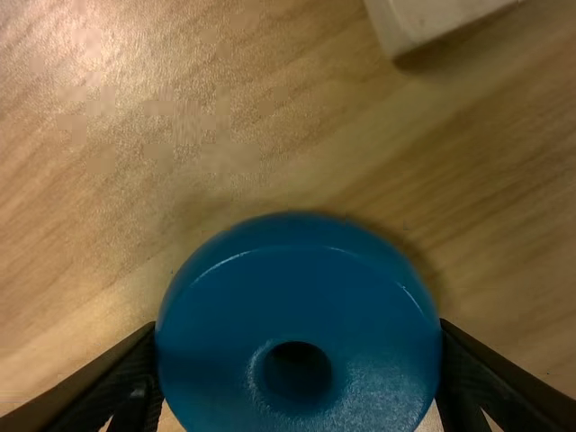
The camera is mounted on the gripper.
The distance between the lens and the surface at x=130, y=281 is 9.4 centimetres.
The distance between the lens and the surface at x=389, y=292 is 7.1 centimetres.
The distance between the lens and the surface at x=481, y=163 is 8.3 centimetres.
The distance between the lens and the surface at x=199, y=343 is 7.5 centimetres.
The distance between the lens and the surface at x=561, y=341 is 9.5 centimetres.
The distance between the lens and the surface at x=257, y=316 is 7.3 centimetres.
